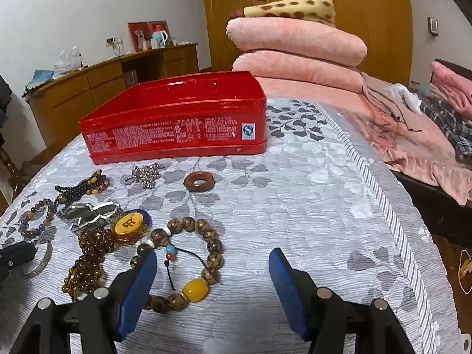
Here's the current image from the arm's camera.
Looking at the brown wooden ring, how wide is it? Roughly 3.0 centimeters.
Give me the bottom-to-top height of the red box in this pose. Its top is 6.7 centimeters up.
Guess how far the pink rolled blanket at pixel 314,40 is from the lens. Maybe 60.0 centimeters.
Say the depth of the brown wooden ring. I'd say 19.9 centimeters.
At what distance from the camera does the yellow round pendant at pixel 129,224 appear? Looks like 16.7 centimeters.
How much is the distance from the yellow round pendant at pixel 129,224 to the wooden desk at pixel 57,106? About 156.6 centimeters apart.
